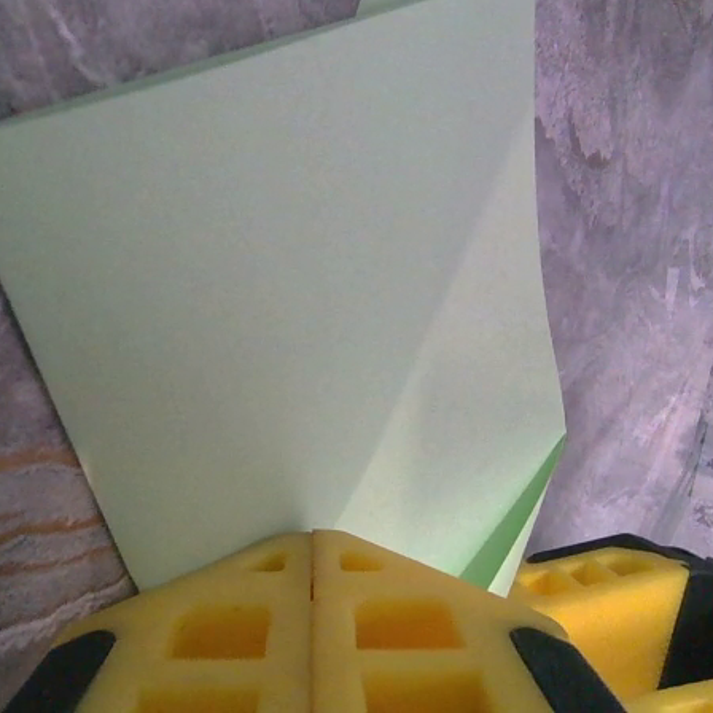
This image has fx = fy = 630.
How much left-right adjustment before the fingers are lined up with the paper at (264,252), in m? I'd say 0.005 m to the left.
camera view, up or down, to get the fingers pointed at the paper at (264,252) Up, toward the paper at (264,252).
